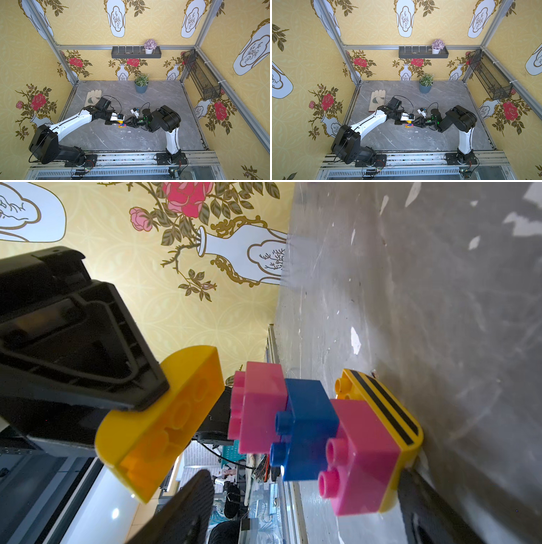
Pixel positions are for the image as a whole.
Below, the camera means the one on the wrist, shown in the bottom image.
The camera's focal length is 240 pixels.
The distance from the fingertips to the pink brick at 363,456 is 29 mm.
